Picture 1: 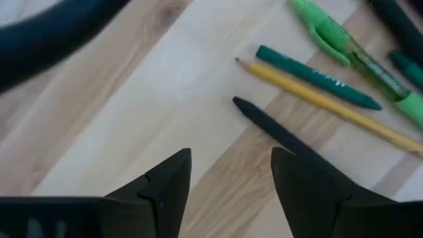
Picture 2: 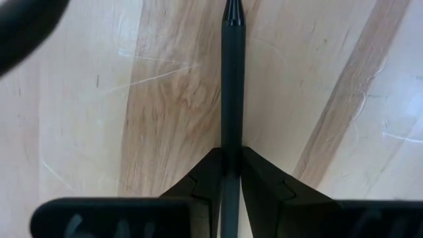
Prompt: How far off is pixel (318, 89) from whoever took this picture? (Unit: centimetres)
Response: 9.5 cm

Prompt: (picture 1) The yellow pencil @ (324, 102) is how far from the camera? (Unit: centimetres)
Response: 14.2 cm

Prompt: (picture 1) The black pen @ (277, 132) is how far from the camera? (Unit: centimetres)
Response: 14.6 cm

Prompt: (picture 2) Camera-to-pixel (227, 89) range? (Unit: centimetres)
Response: 9.0 cm

